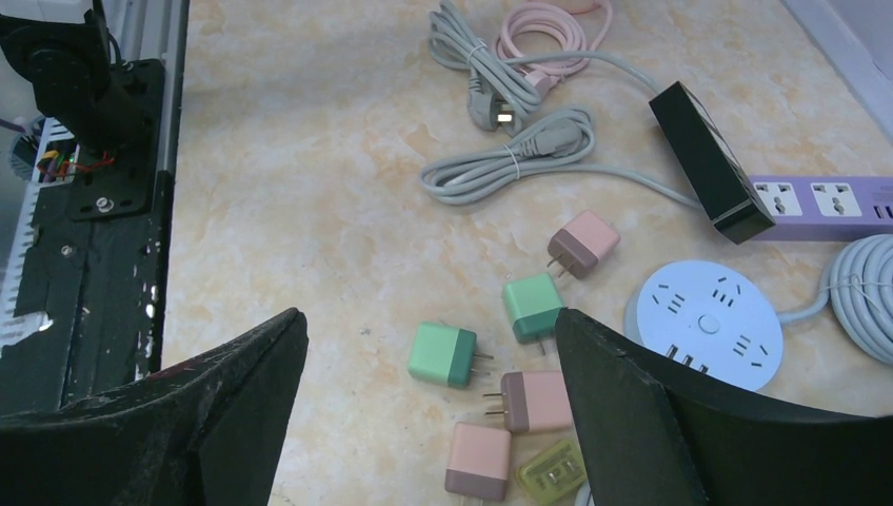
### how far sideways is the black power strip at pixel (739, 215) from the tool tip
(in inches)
Right: 9.0 inches

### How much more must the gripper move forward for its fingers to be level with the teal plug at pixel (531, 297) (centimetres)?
12.4 centimetres

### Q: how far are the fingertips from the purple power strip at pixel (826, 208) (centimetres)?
40.5 centimetres

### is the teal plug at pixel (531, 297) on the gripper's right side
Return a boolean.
True

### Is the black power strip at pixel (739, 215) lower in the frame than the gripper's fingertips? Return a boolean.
False

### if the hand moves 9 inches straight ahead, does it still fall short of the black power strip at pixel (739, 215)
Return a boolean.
False

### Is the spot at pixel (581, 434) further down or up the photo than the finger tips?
Down

